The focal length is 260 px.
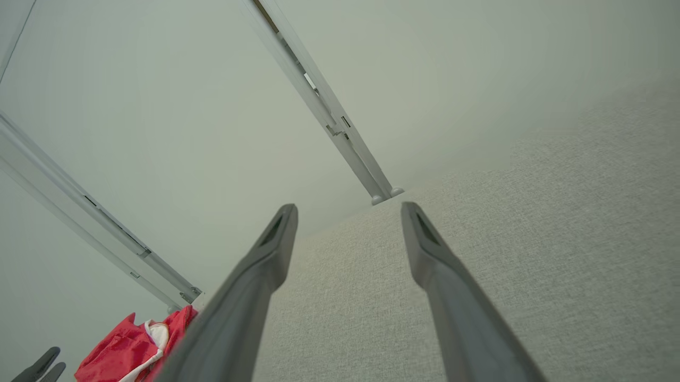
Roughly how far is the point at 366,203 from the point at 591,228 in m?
0.628

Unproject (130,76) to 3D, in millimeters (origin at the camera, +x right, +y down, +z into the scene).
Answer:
(-631, -343, 763)

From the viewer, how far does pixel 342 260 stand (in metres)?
0.398

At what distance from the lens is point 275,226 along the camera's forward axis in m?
0.097

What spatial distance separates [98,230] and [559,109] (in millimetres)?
1595

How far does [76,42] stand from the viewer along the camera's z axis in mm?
739

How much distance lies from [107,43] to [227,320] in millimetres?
1034

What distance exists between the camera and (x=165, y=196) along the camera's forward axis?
38.18 inches

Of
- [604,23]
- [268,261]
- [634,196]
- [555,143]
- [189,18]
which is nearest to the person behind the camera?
[268,261]

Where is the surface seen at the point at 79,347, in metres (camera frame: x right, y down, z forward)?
(-0.905, 0.542, 0.856)

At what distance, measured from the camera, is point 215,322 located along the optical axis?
6.2cm

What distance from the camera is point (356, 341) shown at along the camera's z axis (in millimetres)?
267

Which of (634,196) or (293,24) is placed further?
(293,24)

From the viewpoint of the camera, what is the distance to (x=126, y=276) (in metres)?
1.034

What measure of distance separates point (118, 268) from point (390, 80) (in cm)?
122.9

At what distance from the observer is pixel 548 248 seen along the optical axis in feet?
0.753

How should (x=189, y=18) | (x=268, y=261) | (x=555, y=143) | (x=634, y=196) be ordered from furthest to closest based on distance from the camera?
(x=189, y=18), (x=555, y=143), (x=634, y=196), (x=268, y=261)

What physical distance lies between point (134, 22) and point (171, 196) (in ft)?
1.838

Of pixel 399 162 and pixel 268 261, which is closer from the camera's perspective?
pixel 268 261

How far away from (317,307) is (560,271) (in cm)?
26.3

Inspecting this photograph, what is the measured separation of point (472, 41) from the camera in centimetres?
57.1

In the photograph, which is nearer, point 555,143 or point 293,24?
point 555,143

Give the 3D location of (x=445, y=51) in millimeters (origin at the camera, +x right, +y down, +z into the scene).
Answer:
(237, -314, 588)
